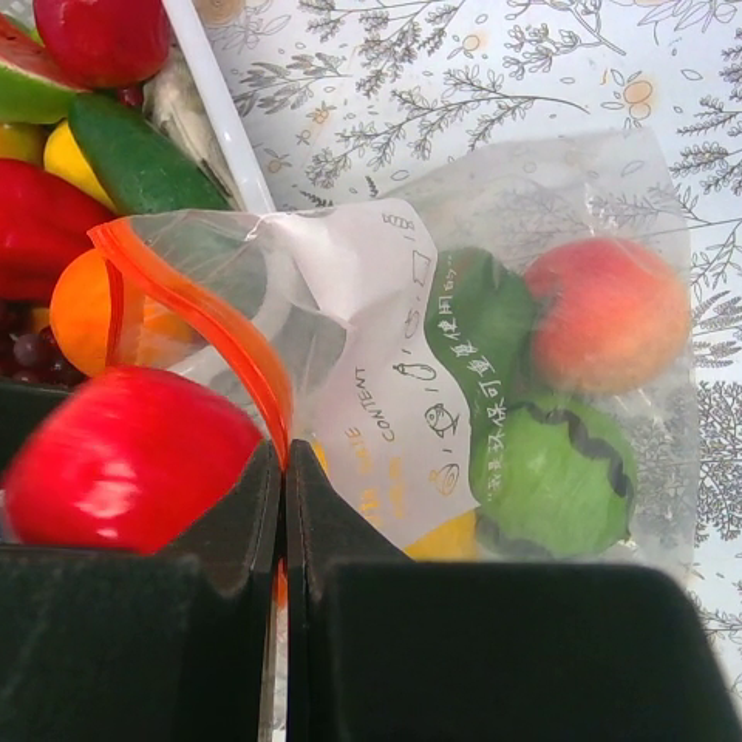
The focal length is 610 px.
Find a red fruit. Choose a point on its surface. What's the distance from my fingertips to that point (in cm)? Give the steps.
Where the fingertips would meet: pixel (285, 456), depth ≈ 14.9 cm
Red fruit: pixel (107, 42), depth ≈ 31.9 cm
Forward = object depth - fingertip depth = 31.9 - 14.9 = 17.0 cm
Right of the fingertips ≈ -9.6 cm
Down from the fingertips ≈ -19.7 cm
Distance = √(forward² + right² + down²) = √(17.0² + (-9.6)² + (-19.7)²) = 27.7 cm
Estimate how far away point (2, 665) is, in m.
0.030
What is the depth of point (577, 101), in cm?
32.3
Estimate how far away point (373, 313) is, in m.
0.212
